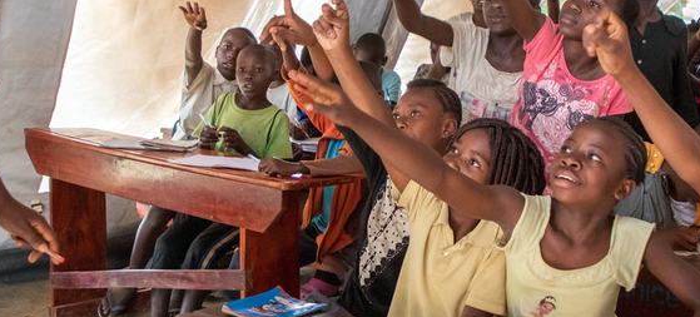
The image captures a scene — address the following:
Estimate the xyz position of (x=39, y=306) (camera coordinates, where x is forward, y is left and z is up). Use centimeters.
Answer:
(451, 141, -67)

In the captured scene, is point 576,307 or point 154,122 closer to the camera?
point 576,307

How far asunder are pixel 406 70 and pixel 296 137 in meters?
1.56

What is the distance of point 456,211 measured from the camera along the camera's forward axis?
97.9 inches

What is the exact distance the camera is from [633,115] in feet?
10.3

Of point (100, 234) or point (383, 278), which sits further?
point (100, 234)

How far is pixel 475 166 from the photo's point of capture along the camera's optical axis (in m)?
2.57

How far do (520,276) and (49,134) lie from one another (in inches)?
99.6

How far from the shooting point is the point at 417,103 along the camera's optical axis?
2861 mm

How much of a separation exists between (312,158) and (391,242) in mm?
1470

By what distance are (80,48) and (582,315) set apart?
3247mm

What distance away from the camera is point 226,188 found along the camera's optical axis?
10.9 ft

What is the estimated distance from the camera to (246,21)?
17.0 ft

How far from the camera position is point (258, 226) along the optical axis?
10.6 feet

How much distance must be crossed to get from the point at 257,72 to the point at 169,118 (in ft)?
3.64

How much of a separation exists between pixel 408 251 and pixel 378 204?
1.23 feet

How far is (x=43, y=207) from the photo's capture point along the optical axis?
4.69 meters

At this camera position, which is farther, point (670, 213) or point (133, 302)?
point (133, 302)

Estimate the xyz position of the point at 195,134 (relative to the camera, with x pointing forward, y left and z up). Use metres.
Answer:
(4.37, 0.69, 0.11)

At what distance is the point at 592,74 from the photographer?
3.03m

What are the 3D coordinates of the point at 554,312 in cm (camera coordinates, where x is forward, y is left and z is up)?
(225, -48, -36)

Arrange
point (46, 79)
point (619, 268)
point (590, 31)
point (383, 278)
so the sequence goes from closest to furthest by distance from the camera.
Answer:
point (590, 31) < point (619, 268) < point (383, 278) < point (46, 79)

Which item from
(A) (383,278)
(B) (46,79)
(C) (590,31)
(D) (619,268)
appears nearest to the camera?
(C) (590,31)
